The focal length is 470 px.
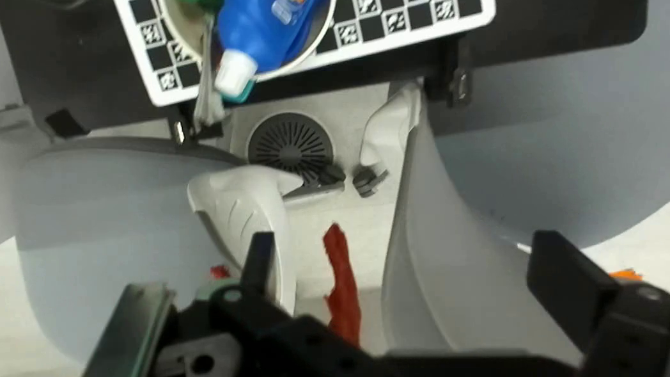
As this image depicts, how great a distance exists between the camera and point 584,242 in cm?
77.1

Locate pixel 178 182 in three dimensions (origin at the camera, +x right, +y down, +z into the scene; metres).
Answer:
(-0.270, -0.010, 0.798)

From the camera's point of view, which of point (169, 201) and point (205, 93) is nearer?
point (205, 93)

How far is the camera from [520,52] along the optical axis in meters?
0.45

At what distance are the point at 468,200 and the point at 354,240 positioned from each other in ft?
1.98

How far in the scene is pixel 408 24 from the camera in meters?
0.39

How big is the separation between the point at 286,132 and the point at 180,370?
112.0cm

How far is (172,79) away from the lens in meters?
0.41

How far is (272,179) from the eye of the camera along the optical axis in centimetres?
76.9

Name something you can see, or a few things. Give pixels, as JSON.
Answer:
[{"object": "towel", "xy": [342, 281]}]

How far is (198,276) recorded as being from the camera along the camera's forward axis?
84.6 cm

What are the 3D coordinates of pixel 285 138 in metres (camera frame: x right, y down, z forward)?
(-0.129, -0.129, 1.216)

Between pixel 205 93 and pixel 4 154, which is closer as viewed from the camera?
pixel 205 93

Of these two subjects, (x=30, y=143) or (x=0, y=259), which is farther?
(x=0, y=259)

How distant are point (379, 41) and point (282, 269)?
0.46 m

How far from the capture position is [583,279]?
13.1 centimetres

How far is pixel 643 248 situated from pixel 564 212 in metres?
0.78

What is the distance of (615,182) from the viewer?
74.0 centimetres
